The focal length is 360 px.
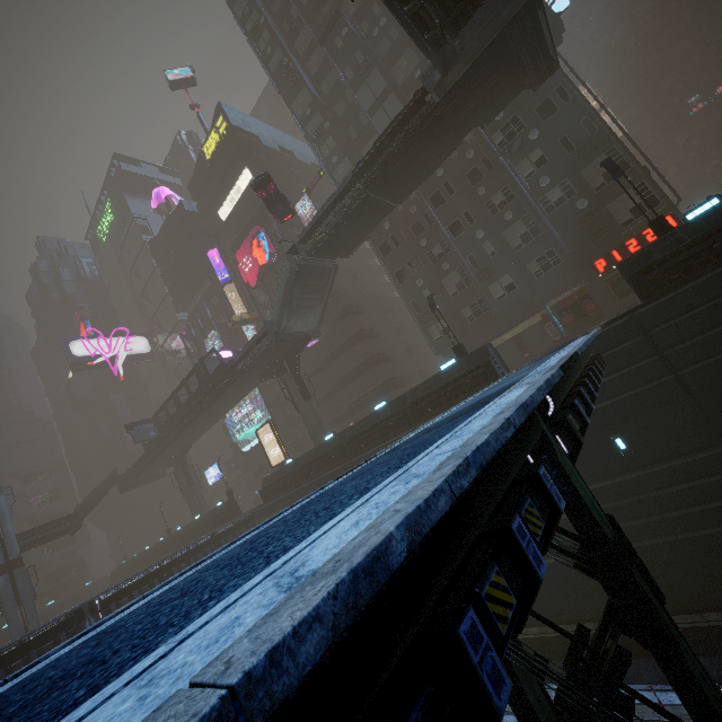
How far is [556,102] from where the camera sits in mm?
24875

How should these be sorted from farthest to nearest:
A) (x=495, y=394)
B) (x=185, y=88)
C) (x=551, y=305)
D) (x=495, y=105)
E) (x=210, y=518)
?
(x=185, y=88) > (x=210, y=518) > (x=551, y=305) > (x=495, y=105) > (x=495, y=394)

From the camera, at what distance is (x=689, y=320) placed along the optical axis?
1390cm

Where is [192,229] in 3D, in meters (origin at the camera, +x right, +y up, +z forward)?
(-24.00, 18.70, 51.38)

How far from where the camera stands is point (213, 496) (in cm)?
6575

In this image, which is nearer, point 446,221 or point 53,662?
point 53,662

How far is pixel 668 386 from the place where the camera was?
47.6ft

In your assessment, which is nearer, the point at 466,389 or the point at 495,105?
the point at 466,389

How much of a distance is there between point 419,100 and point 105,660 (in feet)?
78.1

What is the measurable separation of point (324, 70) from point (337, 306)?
2306 centimetres

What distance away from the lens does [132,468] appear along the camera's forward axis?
158ft

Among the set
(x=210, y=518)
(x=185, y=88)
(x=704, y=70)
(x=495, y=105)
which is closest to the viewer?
(x=495, y=105)

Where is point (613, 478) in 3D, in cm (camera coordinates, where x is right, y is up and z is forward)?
(1131, -529, 1619)

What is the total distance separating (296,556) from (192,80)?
67.0m

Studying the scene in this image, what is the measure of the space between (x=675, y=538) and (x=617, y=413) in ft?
18.1

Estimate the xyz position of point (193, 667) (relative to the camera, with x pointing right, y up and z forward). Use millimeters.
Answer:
(-565, -1032, 1217)

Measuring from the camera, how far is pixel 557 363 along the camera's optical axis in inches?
229

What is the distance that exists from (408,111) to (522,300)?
48.9ft

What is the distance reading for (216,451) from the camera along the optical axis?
2603 inches

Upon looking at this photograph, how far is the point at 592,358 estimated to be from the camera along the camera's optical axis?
46.8 feet

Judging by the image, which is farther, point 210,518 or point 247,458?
point 247,458

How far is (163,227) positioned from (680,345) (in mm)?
63101

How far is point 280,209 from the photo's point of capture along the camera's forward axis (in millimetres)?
28891
